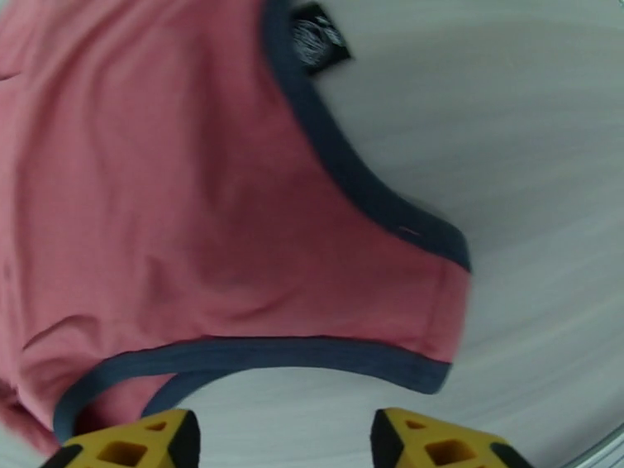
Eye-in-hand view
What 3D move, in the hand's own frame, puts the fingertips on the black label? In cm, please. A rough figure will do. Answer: 1 cm right / 11 cm up / 12 cm forward
